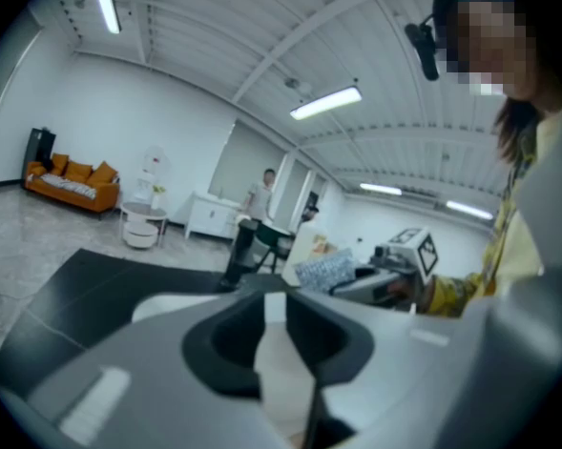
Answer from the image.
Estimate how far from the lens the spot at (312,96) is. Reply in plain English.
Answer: Maybe 1.68 m.
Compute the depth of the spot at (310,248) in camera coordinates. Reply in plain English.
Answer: 0.47 m, roughly.
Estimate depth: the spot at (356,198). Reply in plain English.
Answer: Close to 4.32 m.
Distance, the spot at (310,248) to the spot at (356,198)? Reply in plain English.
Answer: It comes to 4.59 m.
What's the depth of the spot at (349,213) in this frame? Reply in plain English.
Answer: The camera is 4.34 m from the spot at (349,213).
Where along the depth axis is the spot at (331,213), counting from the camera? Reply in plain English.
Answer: 4.55 m.
